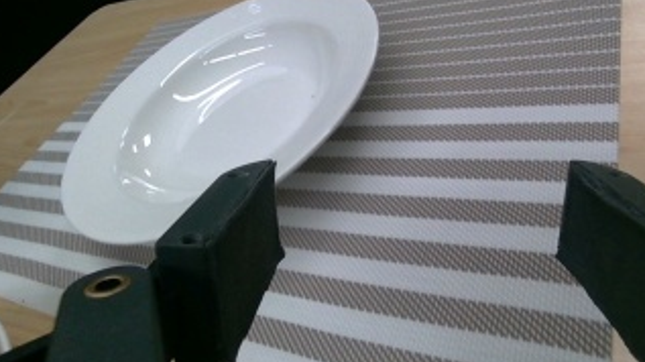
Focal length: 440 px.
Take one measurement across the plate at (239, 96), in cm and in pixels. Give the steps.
True size ≈ 20.2 cm
Edge pixels: (61, 191), (377, 32)
Size in the image = √((377 − 61)² + (191 − 32)²) = 354 px
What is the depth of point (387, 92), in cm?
26.3
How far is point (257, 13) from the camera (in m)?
0.325
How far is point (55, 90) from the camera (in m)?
0.467
